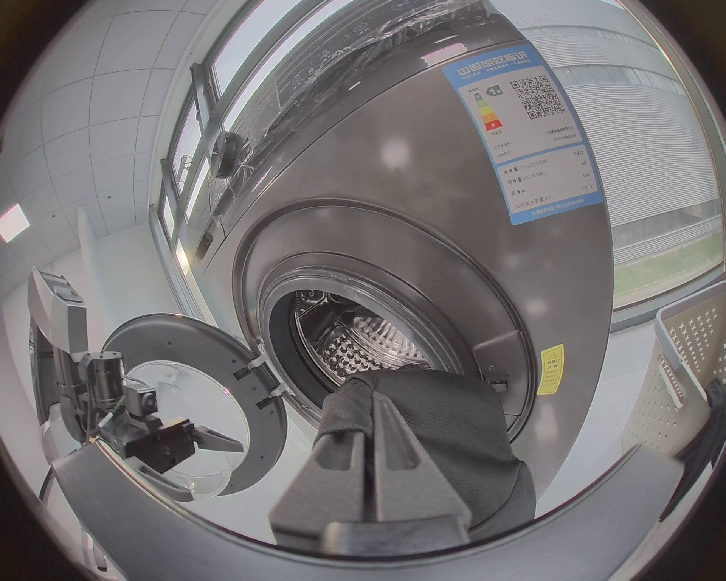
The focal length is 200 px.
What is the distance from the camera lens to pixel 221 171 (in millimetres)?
175

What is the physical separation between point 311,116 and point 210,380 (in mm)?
435

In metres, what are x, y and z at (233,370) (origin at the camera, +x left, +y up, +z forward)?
(0.247, -0.152, 0.316)

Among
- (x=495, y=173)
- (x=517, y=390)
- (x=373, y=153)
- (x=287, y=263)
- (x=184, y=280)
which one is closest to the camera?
(x=495, y=173)

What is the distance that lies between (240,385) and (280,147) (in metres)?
0.394

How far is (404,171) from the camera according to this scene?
0.116 metres

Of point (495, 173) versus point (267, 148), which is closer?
point (495, 173)

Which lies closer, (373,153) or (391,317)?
(373,153)

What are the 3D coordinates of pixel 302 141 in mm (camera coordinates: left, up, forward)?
(52, 125, 136)

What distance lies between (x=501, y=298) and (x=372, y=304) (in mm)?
105

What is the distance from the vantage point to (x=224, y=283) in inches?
12.38

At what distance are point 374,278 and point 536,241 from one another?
127 millimetres

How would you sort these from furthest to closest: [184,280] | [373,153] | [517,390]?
1. [184,280]
2. [517,390]
3. [373,153]

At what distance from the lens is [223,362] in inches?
12.11

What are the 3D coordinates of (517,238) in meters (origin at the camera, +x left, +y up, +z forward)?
(-0.095, 0.032, 0.100)

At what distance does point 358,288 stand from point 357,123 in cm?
13.4

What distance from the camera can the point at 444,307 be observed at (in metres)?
0.153

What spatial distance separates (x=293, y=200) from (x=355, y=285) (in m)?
0.098

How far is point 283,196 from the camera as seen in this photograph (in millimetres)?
169

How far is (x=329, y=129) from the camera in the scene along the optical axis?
0.405 feet

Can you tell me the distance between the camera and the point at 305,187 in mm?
155

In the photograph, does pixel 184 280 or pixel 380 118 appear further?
pixel 184 280

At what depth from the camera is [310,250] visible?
19.6cm
